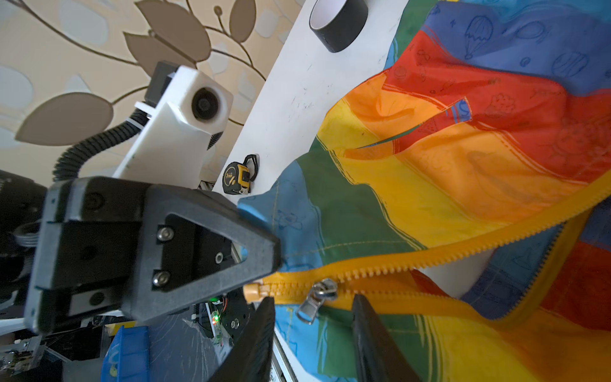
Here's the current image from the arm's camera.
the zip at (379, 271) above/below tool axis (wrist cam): 0.6 cm up
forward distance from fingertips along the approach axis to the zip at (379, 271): 1.4 cm
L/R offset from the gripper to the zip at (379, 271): 3.4 cm to the right
